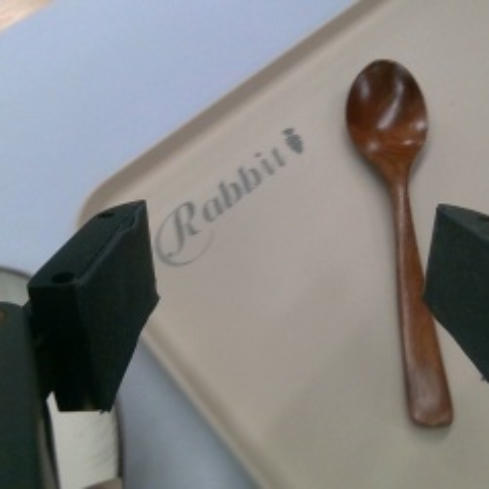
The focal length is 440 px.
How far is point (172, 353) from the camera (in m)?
0.191
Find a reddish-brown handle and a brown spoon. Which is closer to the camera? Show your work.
Reddish-brown handle: pixel (426, 392), depth ≈ 16.6 cm
Brown spoon: pixel (386, 113), depth ≈ 22.9 cm
Comparison: 16.6 < 22.9
Closer: reddish-brown handle
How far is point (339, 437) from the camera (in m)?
0.165
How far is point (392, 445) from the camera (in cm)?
16.2
